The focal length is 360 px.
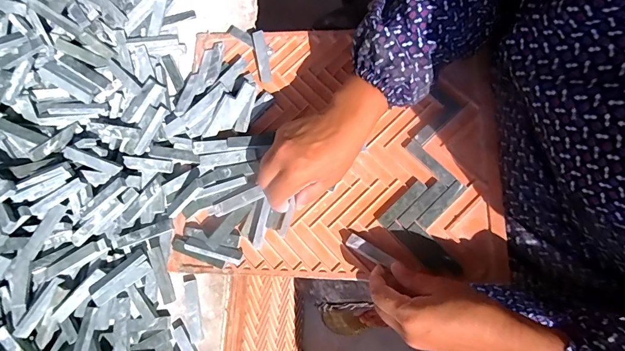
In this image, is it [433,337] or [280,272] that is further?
[280,272]

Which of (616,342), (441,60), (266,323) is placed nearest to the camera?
(616,342)

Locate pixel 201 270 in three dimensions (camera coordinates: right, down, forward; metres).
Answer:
(-0.123, 0.106, 0.394)

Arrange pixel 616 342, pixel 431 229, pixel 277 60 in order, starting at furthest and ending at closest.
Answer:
pixel 277 60, pixel 431 229, pixel 616 342

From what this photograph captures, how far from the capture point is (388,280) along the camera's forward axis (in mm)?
359

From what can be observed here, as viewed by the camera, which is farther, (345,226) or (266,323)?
(266,323)

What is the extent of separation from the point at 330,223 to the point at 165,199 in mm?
193

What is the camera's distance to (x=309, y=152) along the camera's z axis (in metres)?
0.323

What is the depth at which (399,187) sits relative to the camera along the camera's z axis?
39.7cm

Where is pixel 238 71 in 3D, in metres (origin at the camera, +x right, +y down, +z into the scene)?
(-0.090, -0.127, 0.431)

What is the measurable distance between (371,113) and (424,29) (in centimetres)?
9.1

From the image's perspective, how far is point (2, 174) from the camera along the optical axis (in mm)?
379

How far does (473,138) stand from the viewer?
40.2 cm

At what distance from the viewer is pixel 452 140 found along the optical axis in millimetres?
403

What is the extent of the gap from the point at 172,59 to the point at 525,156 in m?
0.419

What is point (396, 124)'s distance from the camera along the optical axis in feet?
1.353

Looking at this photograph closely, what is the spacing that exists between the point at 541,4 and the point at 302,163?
9.25 inches

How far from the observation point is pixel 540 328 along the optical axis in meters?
0.283

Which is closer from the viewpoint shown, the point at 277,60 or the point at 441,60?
the point at 441,60

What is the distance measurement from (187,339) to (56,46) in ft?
1.219

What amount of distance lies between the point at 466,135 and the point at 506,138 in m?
0.042

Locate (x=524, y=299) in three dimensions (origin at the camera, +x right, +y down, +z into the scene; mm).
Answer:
(231, 135, 387)

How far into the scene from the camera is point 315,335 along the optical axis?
81.2 cm
